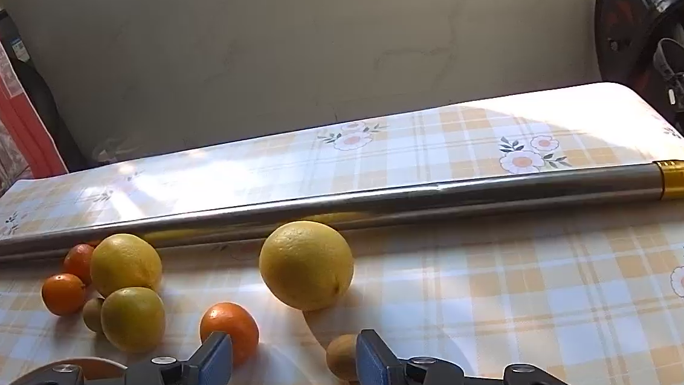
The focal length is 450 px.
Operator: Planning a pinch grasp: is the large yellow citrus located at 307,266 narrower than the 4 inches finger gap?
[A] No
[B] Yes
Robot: [B] Yes
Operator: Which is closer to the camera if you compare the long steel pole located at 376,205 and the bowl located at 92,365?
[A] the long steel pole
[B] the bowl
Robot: [B] the bowl
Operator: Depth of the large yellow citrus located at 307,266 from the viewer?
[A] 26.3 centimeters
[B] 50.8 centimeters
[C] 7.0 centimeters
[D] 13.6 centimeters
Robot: [A] 26.3 centimeters
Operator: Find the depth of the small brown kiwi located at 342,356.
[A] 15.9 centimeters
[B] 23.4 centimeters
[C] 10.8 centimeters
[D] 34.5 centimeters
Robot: [B] 23.4 centimeters
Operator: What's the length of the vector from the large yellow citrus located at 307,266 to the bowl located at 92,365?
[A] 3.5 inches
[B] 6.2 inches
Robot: [B] 6.2 inches
